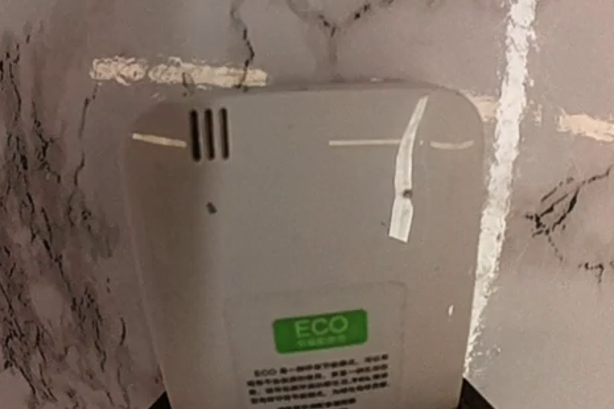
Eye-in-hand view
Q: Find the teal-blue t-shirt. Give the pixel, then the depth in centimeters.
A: I can't tell, because I don't see any teal-blue t-shirt.
